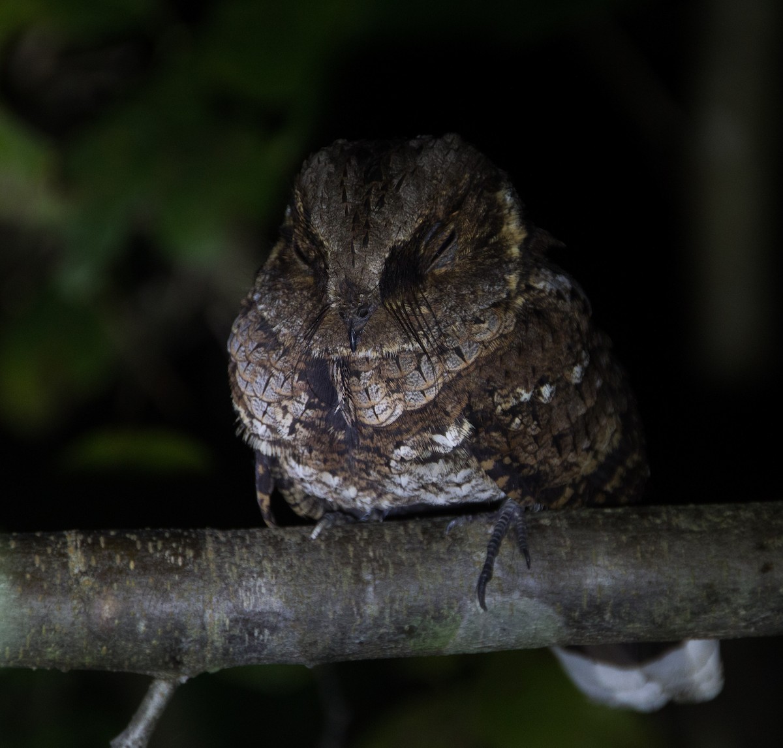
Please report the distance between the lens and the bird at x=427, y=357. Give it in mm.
It's roughly 279 millimetres from the lens.
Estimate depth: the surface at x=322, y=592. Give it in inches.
Somewhere near 10.7 inches.
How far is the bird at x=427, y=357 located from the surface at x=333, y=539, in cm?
It comes to 4.4 centimetres.
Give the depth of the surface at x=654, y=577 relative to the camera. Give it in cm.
Looks like 27.4 centimetres.
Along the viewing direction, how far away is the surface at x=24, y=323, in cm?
Somewhere near 36.7 centimetres.
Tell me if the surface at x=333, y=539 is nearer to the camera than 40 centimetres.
yep
